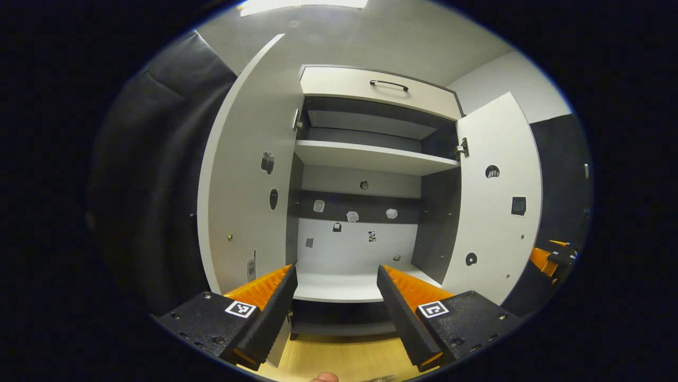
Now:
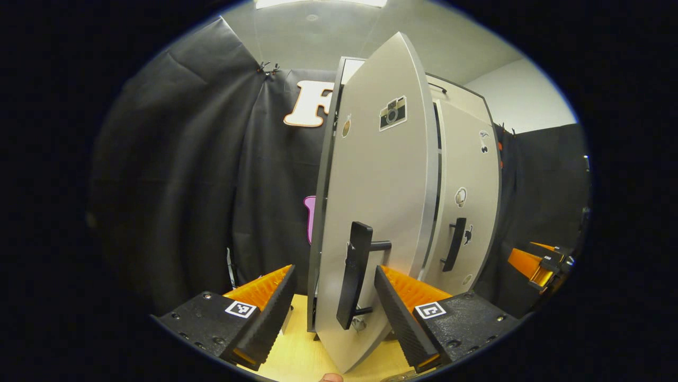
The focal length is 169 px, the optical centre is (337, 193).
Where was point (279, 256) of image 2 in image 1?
hidden
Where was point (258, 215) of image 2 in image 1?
hidden
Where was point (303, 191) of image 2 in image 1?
hidden
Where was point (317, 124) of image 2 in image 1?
hidden
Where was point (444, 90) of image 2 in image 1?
[405, 88]
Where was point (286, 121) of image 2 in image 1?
hidden
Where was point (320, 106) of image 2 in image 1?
hidden
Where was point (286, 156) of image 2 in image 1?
hidden
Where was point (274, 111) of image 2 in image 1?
hidden
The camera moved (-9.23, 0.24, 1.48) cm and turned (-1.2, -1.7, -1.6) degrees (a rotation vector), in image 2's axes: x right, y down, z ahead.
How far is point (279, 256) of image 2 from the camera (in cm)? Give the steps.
In image 1: hidden, so can't triangulate
Estimated depth ≈ 66.5 cm
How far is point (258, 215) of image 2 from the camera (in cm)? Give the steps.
In image 1: hidden, so can't triangulate
Estimated depth ≈ 63.3 cm
